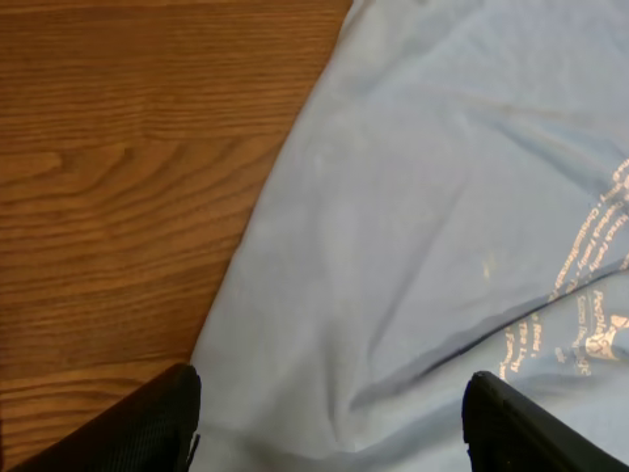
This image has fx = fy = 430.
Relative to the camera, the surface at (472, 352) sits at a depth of 248 millimetres.
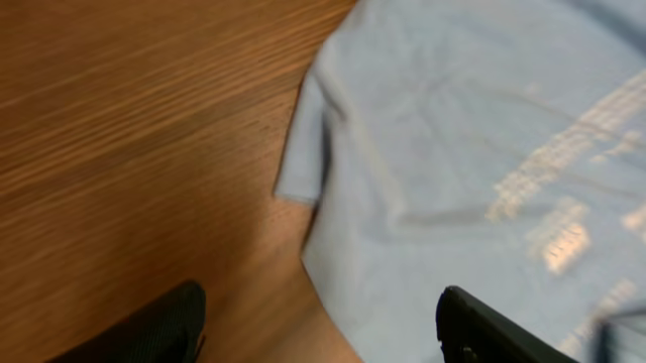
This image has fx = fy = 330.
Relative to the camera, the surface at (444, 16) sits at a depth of 236 millimetres.
